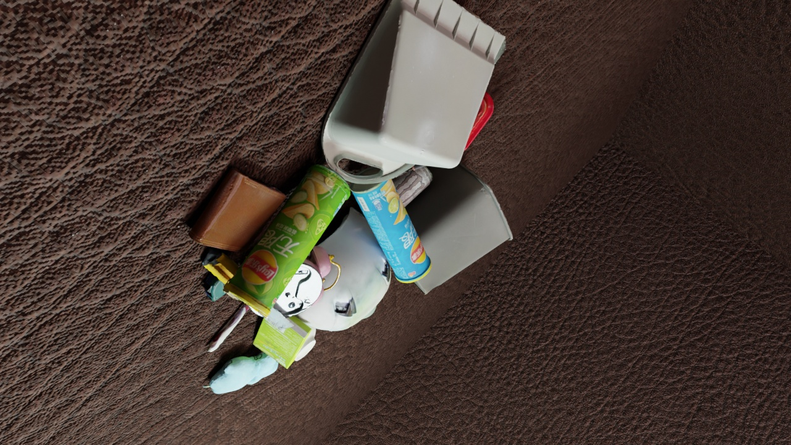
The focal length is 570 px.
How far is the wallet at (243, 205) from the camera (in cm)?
72.3
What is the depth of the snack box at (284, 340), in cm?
105.4
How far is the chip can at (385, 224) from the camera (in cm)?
97.0
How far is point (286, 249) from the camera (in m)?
0.751
